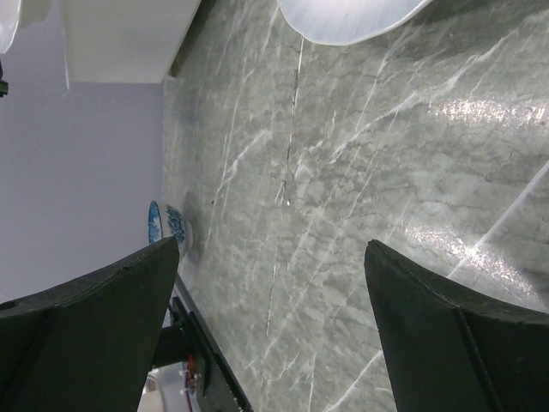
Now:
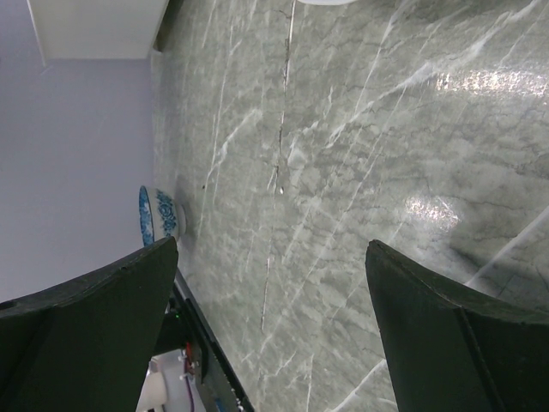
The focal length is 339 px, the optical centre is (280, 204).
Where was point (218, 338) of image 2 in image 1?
[222, 349]
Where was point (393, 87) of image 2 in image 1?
[387, 111]
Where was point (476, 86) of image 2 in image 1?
[453, 111]
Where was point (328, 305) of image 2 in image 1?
[330, 305]
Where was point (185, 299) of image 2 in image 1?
[189, 312]
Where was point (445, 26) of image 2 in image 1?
[428, 63]
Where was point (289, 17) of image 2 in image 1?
[298, 52]
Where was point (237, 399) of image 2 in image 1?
[239, 408]
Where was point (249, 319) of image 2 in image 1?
[254, 326]
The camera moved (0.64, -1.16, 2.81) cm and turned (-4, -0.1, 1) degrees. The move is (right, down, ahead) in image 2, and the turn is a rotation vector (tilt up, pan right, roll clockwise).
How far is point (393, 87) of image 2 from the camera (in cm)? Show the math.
Match in image 1: (387, 111)
Lens distortion: small
Without the rotation = (387, 111) rotated by (4, 0.1, -1) degrees = (388, 83)
Disparity in x = 388 - 393 = -5 px, too small to triangulate
Depth ≈ 16.7 cm
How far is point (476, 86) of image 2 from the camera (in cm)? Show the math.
Match in image 1: (453, 111)
Lens distortion: small
Without the rotation = (453, 111) rotated by (4, 0.1, -1) degrees = (456, 82)
Disparity in x = 456 - 476 = -20 px
Pixels from centre = 456 - 280 = 176 px
Depth = (focal length · move right - pixels from centre · move ahead) / disparity = (339 · 0.64 - 176 · 2.81) / (-20) = (216.96 - 494.56) / (-20) = -277.6 / (-20) = 13.9 cm
